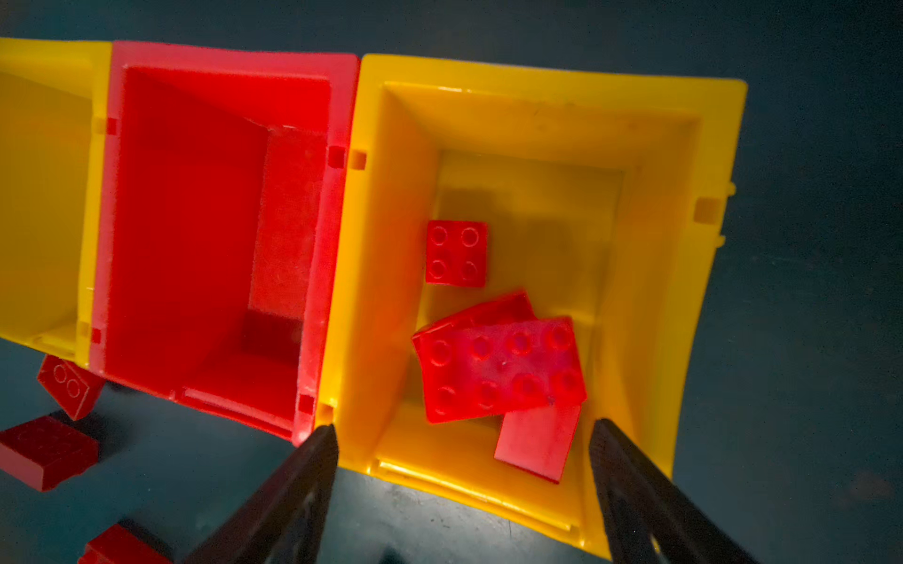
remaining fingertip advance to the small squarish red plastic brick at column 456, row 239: 3.5 in
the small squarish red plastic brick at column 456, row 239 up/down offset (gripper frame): up by 1.2 in
